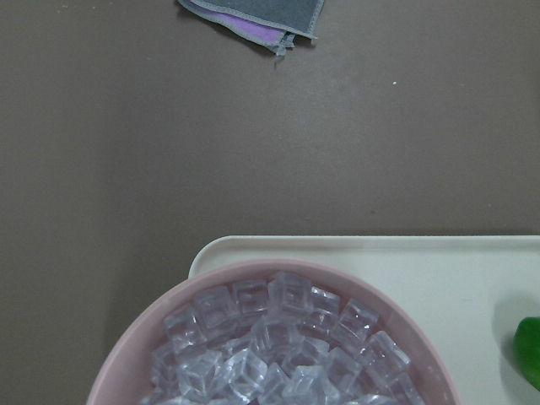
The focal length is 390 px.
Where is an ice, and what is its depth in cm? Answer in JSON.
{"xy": [289, 291], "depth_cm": 23.9}
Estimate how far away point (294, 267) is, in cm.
23.2
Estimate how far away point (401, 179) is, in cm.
33.7
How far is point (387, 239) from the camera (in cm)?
31.9
